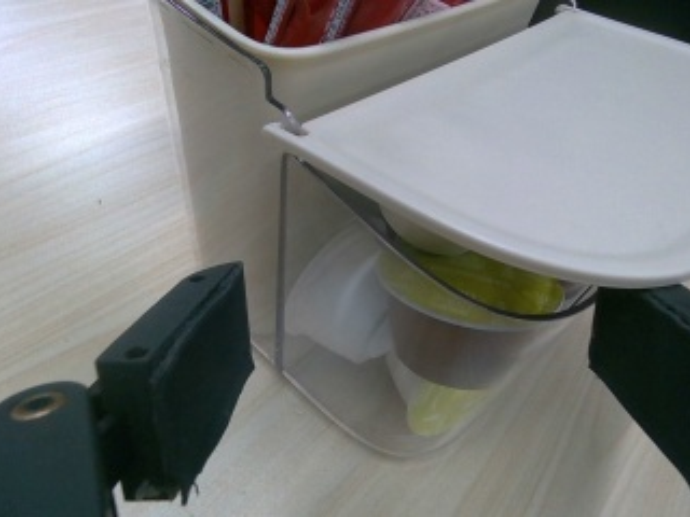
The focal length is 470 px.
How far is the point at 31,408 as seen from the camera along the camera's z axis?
0.065 meters

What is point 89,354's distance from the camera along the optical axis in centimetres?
19.6

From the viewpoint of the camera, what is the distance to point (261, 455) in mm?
179

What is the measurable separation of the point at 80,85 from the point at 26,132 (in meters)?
0.056

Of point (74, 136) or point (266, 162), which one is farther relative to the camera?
point (74, 136)

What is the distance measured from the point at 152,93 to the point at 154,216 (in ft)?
0.375

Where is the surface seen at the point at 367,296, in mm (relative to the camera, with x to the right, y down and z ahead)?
(8, 12, 150)

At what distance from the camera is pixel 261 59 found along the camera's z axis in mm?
103

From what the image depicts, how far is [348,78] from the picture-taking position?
115 mm

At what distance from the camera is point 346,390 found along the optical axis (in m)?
0.196

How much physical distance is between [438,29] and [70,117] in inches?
9.74

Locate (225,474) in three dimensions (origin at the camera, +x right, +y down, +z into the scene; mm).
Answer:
(-43, 79, 173)

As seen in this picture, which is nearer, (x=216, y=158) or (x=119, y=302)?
(x=216, y=158)

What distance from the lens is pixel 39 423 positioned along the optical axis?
2.43 inches

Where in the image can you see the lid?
(553, 138)

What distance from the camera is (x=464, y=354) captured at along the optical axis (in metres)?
0.121

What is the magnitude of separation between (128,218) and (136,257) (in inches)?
1.06

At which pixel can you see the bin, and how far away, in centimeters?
(231, 162), 13.5 centimeters

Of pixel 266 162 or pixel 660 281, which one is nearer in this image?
pixel 660 281
